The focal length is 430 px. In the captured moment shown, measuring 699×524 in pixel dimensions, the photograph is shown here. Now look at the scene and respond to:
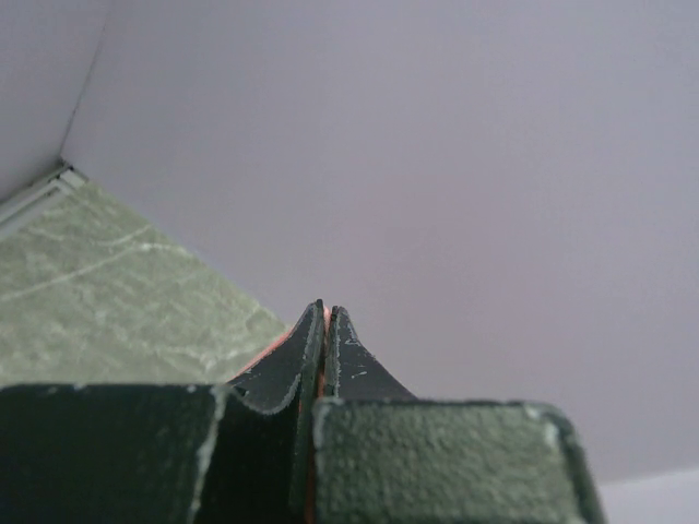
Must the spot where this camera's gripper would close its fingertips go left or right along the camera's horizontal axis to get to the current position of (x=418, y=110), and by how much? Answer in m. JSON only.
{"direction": "right", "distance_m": 0.089}

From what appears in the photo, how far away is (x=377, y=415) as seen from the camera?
0.033m

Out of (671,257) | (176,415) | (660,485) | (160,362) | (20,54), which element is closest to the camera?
(176,415)

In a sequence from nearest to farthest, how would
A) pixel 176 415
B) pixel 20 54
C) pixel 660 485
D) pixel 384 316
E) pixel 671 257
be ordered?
1. pixel 176 415
2. pixel 20 54
3. pixel 671 257
4. pixel 384 316
5. pixel 660 485

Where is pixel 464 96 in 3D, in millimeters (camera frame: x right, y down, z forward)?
(131, -189, 478)

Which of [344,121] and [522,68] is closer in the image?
[522,68]

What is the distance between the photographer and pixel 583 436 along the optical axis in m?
0.800

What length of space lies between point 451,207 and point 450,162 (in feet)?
0.217

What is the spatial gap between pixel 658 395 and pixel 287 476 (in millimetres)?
833

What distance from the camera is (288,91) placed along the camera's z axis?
1.719 feet

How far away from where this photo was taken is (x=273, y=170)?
60.0cm

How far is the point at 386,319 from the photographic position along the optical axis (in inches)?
28.71

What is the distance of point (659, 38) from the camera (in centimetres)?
40.5

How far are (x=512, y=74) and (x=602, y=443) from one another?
28.06 inches

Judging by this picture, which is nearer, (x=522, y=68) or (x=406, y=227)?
(x=522, y=68)

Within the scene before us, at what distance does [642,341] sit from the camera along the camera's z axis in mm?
628

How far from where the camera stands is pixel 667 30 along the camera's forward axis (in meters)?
0.400

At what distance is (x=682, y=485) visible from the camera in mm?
786

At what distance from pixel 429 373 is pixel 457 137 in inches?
17.97

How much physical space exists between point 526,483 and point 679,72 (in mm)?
540

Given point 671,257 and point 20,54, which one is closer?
point 20,54

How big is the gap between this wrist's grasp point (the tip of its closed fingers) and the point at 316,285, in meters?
0.573

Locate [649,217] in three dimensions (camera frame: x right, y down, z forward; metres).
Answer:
(0.365, -0.057, 0.512)

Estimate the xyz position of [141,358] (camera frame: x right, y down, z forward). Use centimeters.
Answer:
(-28.8, 13.1, 59.3)

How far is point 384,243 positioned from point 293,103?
0.765 feet

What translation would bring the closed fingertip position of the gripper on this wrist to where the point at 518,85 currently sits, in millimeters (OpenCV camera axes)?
(190, -211, 309)

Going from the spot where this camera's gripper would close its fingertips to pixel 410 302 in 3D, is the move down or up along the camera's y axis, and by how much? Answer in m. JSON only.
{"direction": "down", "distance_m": 0.044}
